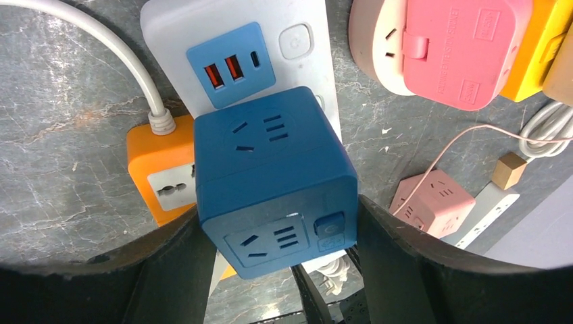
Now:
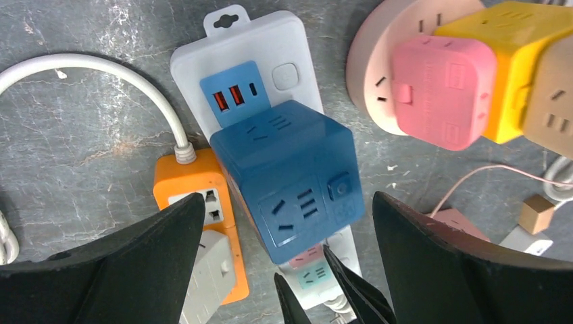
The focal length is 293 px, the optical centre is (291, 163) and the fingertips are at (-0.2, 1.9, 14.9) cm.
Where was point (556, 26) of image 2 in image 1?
out of view
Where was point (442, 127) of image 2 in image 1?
[459, 85]
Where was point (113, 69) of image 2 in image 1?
[65, 14]
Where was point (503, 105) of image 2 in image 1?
[531, 59]
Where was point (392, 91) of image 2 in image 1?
[402, 45]
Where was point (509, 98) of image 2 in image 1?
[538, 50]
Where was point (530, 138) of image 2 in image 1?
[550, 94]
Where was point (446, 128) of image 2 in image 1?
[464, 86]
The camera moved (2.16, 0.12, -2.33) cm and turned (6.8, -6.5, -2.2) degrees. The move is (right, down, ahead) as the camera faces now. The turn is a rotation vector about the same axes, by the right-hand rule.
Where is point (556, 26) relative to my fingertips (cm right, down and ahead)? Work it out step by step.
Same point in image 1: out of view, so can't triangulate
Estimated depth: about 14.4 cm
Right of the camera: about 13.2 cm
Down from the camera: about -6.8 cm
Offset = (right, down, depth) - fingertips = (13.2, -6.8, 14.4) - (-0.2, 1.9, 14.9) = (13.4, -8.7, -0.5) cm
Between the fingers? no
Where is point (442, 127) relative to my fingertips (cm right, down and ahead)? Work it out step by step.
Same point in image 1: (459, 85)
Lens distortion: small
With the camera's turn undone = (459, 85) rotated by (-6.8, 6.5, 2.2) degrees = (504, 124)
Shift in x = 504 - 442 = 62 px
Pixels from centre = 504 - 291 = 213 px
Depth = (focal length * move right - pixels from centre * move ahead) / shift = (293 * 2.16 - 213 * (-2.33)) / 62 = (632.88 - (-496.29)) / 62 = 1129.17 / 62 = 18.2 cm
Right of the camera = (x - centre x) * depth / focal length = (442 - 291) * 18.2 / 293 = 9.4 cm
Down from the camera = (y - centre y) * depth / focal length = (127 - 163) * 18.2 / 293 = -2.2 cm
Offset = (right, down, depth) - fingertips = (9.4, -2.2, 18.2) - (-0.2, 1.9, 14.9) = (9.6, -4.1, 3.3) cm
Between the fingers? no
